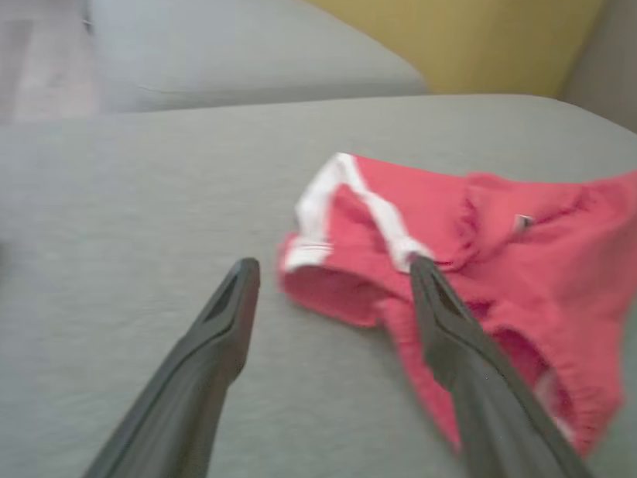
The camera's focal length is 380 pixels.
The point at <15, 73> is further than the point at <266, 365> by how much? Give it in metres. Roughly is fine. 1.13 m
How far is the point at <86, 148> from where the picture was taken? Give it in metres. Roughly is fine. 0.32 m
So which is further, the point at <344, 392> or the point at <605, 134>? The point at <605, 134>
Need to know the nearer one: the point at <203, 283> or the point at <2, 60>. The point at <203, 283>
How far are the point at <15, 73> and the point at <605, 134> from each other? Give it in metres. Roughly is fine. 1.72 m
